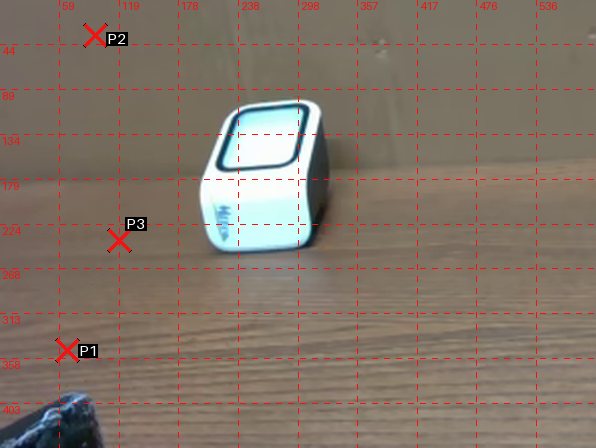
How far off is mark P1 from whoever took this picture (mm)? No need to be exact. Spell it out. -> Four hundred eighty-six millimetres
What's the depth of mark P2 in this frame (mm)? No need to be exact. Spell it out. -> Seven hundred eighteen millimetres
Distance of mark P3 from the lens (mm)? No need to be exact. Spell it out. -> Six hundred thirty-two millimetres
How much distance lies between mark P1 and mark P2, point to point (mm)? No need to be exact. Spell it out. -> Three hundred seventy-one millimetres
